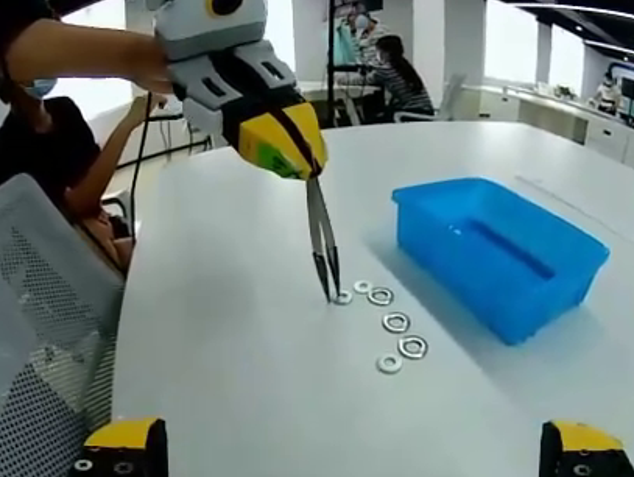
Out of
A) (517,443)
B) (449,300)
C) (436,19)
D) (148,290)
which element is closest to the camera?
(517,443)

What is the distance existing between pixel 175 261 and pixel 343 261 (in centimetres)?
17.1

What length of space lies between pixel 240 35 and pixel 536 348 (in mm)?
302

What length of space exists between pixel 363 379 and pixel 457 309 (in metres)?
0.093

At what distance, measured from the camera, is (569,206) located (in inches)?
14.69

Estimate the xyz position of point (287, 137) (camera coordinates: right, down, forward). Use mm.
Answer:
(-17, -57, 179)

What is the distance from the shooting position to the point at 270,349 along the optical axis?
206 millimetres

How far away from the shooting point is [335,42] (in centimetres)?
176.0

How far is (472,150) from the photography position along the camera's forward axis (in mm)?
603

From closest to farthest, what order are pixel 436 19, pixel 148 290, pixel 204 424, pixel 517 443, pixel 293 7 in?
pixel 517 443
pixel 204 424
pixel 148 290
pixel 436 19
pixel 293 7

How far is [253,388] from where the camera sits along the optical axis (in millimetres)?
179

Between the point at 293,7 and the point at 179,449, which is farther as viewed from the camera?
the point at 293,7

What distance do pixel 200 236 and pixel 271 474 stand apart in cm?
27.6

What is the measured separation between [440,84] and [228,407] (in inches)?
170.69

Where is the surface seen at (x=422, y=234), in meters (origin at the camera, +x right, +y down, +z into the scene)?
(0.086, -0.004, 0.260)

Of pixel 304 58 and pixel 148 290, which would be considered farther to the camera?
pixel 304 58

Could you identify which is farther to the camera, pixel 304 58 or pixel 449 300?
pixel 304 58

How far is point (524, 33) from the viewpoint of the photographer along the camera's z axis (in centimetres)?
393.0

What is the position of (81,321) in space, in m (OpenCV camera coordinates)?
(-0.219, 0.067, 0.239)

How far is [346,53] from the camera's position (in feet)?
5.779

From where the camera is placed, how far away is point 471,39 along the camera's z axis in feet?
11.094

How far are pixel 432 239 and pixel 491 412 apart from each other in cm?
14.1

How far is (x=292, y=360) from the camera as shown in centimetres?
19.6
